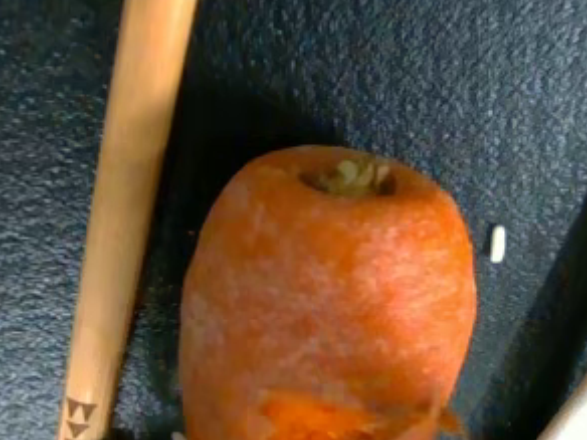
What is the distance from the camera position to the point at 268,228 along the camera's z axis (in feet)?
0.219

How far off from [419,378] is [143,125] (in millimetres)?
44

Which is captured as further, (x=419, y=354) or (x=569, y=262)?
(x=569, y=262)

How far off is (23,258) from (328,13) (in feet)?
0.173

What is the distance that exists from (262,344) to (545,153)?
0.157 feet

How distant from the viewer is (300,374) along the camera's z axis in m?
0.066

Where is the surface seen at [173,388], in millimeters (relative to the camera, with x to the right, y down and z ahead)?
(-19, 26, 102)

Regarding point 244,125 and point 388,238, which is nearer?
point 388,238

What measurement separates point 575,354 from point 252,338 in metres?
0.062

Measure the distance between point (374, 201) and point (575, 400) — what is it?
59 millimetres

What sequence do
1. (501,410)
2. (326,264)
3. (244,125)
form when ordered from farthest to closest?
(501,410), (244,125), (326,264)

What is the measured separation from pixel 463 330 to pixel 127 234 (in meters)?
0.045

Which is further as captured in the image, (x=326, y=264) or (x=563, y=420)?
(x=563, y=420)

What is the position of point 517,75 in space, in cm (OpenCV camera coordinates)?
(2.9, -1.8, 8.3)

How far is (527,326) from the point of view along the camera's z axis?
10.1 cm

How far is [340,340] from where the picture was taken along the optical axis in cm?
6.5

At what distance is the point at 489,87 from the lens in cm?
8.3

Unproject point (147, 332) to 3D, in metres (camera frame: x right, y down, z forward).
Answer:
(-0.022, 0.017, 0.097)

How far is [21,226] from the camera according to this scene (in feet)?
0.291

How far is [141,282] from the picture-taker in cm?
9.3

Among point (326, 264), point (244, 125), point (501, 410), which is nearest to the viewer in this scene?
point (326, 264)

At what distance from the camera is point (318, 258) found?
0.210 ft

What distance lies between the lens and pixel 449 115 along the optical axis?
85 millimetres
